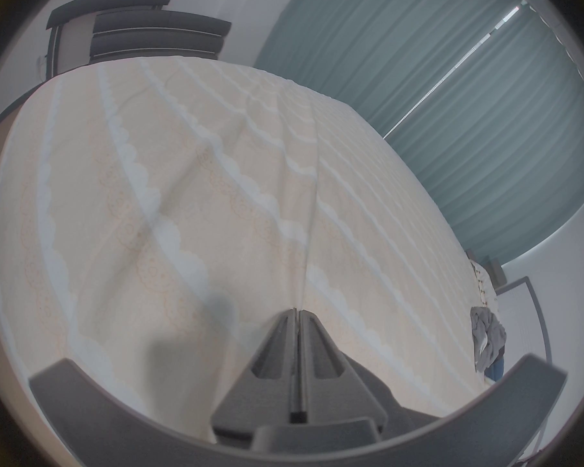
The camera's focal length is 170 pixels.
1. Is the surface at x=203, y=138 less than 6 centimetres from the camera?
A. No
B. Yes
A
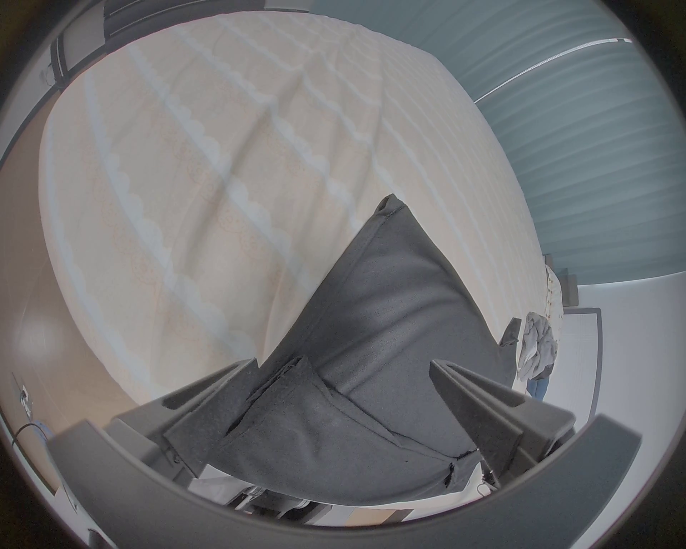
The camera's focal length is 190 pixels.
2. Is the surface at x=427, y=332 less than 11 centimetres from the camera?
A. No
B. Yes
A
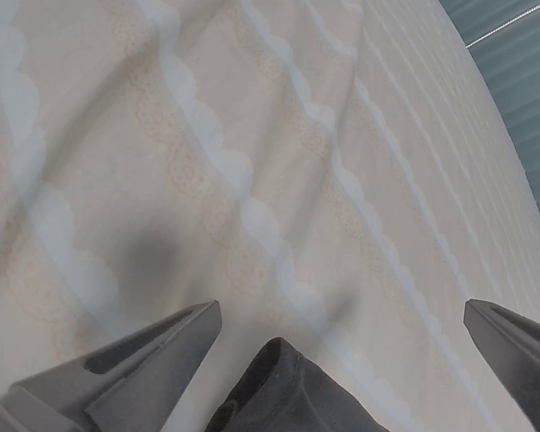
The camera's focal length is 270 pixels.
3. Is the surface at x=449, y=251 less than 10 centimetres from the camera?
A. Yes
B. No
B
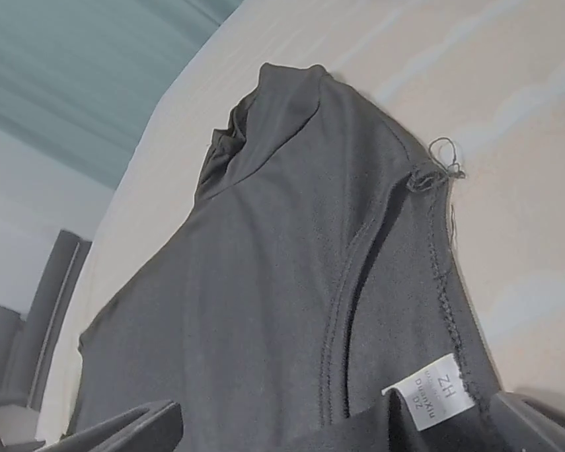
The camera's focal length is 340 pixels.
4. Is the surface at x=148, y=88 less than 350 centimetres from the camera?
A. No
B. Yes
B
